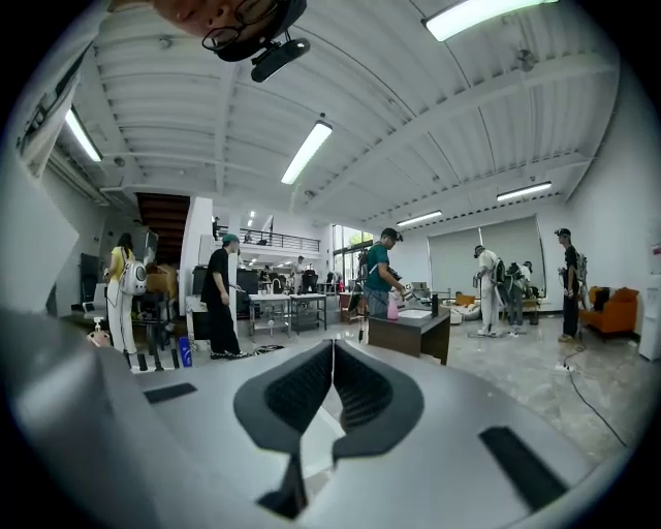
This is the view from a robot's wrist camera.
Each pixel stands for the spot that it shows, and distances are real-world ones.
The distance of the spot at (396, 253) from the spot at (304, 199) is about 3.80 m.
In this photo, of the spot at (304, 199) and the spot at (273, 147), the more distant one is the spot at (304, 199).
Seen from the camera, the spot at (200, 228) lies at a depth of 3.14 m.
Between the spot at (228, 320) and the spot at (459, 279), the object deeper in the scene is the spot at (459, 279).
